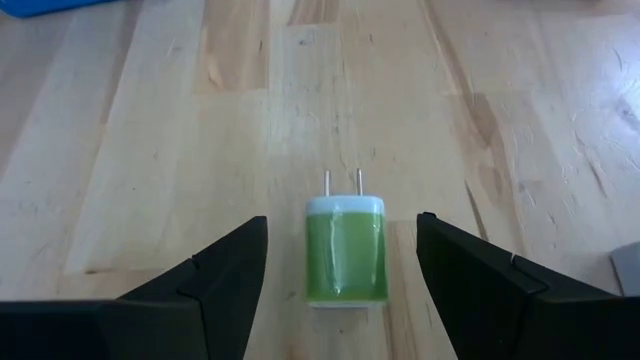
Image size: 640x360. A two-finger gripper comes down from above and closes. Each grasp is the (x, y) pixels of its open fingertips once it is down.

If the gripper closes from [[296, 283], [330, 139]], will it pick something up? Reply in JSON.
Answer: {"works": false, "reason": "finger_hits_object"}

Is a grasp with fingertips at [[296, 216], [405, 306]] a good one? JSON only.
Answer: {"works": true}

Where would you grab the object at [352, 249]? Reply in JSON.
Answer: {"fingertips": [[282, 262], [412, 259]]}

